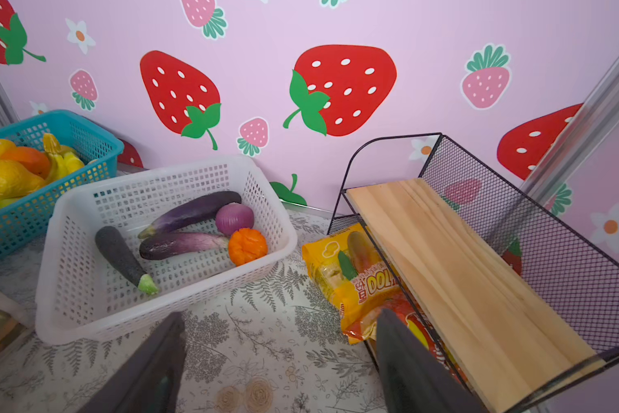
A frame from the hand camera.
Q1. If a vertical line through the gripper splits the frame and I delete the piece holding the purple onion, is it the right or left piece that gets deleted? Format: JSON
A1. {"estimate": "left"}

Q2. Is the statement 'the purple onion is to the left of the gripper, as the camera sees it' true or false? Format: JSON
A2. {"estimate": "true"}

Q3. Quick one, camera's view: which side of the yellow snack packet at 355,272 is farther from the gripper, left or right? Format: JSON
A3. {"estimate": "right"}

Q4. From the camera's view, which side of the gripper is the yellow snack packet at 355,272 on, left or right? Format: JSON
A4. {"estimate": "right"}

